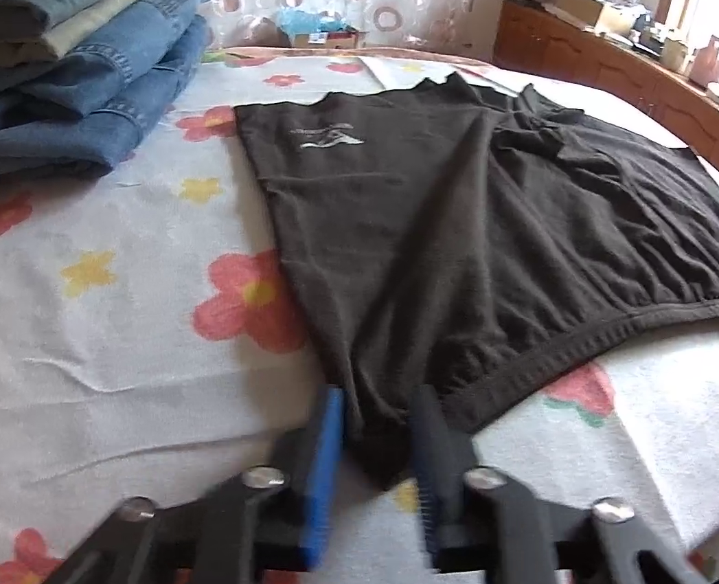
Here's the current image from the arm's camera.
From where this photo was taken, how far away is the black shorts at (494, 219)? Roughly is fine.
8 in
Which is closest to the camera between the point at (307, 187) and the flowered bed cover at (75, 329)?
The flowered bed cover at (75, 329)
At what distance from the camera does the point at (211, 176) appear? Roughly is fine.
8 in
